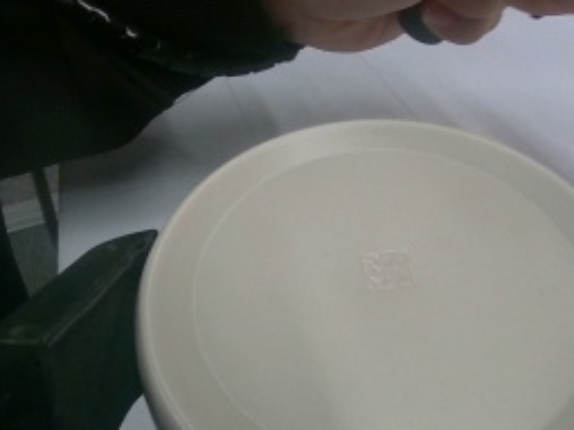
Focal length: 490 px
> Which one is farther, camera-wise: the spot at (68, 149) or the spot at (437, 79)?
Probably the spot at (437, 79).
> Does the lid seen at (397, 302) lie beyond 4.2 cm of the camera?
yep
